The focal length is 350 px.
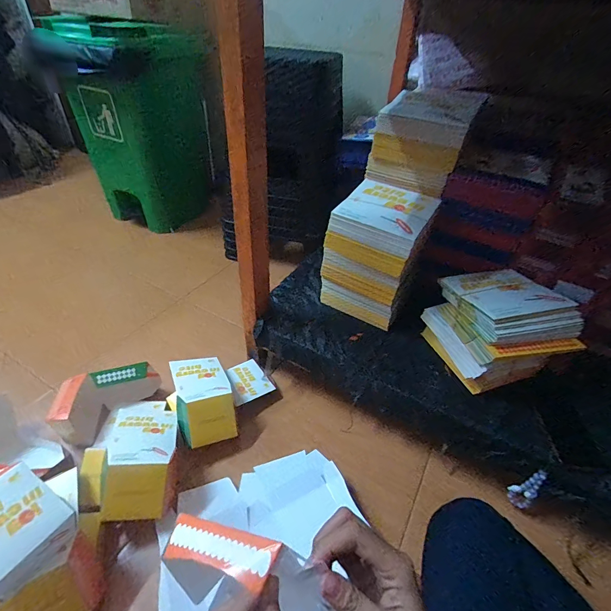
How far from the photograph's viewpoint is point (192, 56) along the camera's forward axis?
3.188ft

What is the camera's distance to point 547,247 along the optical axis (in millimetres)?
666

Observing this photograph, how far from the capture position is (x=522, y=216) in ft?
2.195

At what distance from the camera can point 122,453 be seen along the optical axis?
566mm

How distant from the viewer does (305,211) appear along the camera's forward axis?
114.4 cm

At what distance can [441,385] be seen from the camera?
0.671 m

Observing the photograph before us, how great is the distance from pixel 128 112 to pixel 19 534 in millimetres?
1136

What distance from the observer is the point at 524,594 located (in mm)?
520

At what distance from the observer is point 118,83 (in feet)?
3.417

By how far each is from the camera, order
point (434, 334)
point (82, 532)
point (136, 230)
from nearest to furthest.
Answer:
point (82, 532) < point (434, 334) < point (136, 230)

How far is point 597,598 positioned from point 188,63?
148.6 cm

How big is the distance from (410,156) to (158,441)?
29.32 inches

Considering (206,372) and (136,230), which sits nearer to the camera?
(206,372)

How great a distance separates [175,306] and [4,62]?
1.697 metres

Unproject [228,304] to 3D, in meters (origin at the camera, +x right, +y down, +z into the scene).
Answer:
(-0.234, -0.004, 1.053)

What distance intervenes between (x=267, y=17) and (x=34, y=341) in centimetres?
131.1

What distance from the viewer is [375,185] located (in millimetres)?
774

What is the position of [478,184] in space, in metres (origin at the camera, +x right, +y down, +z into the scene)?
(0.355, -0.248, 0.713)

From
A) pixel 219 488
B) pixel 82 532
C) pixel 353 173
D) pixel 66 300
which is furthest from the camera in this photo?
pixel 66 300

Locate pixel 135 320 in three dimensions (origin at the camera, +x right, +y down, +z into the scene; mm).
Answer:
(-493, 43, 1007)

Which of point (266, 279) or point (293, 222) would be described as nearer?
point (266, 279)

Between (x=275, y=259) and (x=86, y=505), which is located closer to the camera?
(x=86, y=505)

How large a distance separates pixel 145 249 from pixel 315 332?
0.889 m
